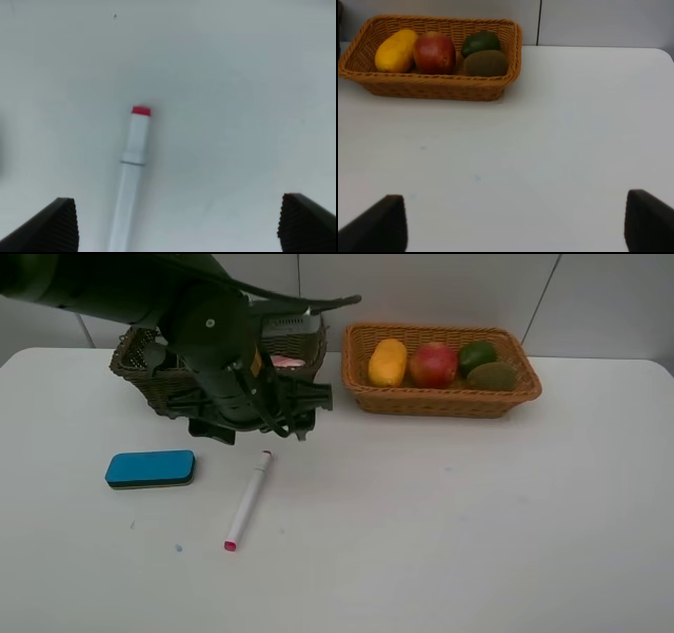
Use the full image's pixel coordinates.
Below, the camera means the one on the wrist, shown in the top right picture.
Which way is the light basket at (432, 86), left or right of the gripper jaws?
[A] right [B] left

B

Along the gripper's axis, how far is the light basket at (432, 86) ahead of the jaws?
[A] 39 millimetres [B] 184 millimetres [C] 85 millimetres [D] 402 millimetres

D

